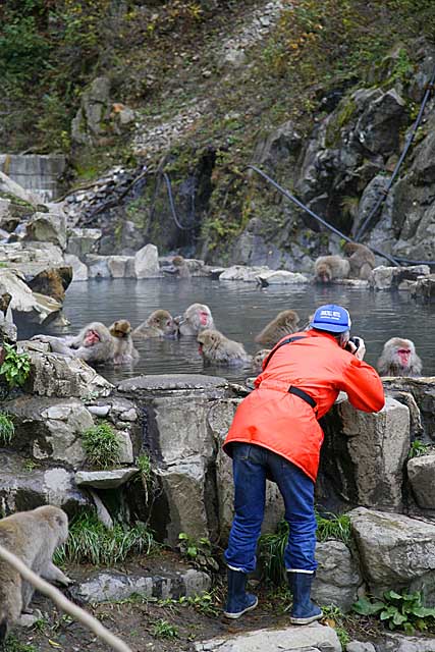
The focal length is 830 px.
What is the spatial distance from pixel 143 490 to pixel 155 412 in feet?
1.68

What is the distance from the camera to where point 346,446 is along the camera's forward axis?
499cm

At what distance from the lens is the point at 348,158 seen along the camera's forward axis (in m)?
18.1

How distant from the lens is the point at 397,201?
16.7 metres

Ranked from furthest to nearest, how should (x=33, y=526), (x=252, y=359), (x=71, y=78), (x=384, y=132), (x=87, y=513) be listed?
1. (x=71, y=78)
2. (x=384, y=132)
3. (x=252, y=359)
4. (x=87, y=513)
5. (x=33, y=526)

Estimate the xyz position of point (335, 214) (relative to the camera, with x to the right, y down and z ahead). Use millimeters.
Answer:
(2611, -2464, 18328)

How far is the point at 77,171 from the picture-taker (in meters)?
24.4

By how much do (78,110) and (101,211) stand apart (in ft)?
17.8

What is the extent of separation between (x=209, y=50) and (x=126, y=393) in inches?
881

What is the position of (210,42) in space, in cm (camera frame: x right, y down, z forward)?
(-22, -892, 2609)

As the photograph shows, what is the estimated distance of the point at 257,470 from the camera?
427 cm

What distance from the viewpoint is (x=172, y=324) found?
9711mm

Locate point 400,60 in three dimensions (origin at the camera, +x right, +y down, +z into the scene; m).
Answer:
(3.99, -5.78, 18.06)

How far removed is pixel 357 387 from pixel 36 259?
8.56 meters

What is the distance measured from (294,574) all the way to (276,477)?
50 cm

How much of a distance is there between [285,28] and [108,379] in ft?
60.8

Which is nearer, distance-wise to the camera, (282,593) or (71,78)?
(282,593)

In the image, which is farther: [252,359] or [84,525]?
[252,359]

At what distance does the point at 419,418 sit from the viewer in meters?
5.22

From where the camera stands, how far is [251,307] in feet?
39.9

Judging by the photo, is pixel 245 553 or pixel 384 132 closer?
pixel 245 553

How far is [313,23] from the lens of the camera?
851 inches

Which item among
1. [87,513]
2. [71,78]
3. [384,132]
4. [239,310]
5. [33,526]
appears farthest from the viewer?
[71,78]
